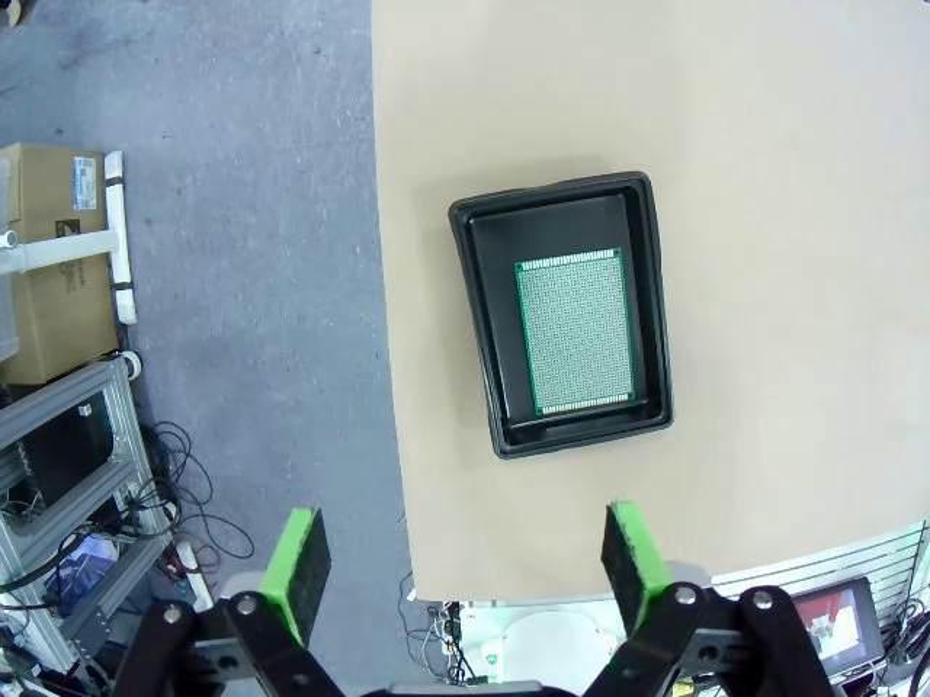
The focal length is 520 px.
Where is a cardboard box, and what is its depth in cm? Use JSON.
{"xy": [51, 180], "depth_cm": 96.8}
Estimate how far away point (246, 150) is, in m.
1.184
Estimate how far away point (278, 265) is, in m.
1.268
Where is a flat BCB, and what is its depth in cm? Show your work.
Location: (580, 331)
Edge pixels: (567, 256), (588, 407)
Apparent size = √((588 − 567)² + (407 − 256)²) = 152 px
Real size ≈ 11.9 cm
Distance = focal length × real size / apparent size = 520 × 11.9 / 152 = 40.7 cm
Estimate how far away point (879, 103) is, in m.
0.323
